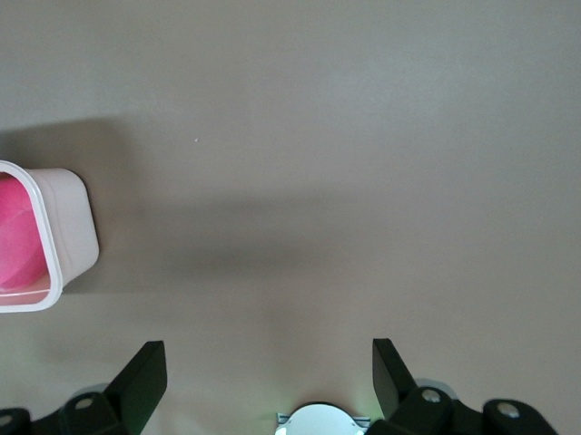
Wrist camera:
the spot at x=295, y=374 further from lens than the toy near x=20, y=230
Yes.
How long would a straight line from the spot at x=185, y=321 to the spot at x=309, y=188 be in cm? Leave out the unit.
35.9
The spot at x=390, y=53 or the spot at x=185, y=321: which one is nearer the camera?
spot at x=390, y=53
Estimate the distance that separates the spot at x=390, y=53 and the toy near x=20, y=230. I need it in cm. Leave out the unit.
64.9
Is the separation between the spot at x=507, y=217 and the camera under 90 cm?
Yes.
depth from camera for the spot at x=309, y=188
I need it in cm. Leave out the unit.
59.4
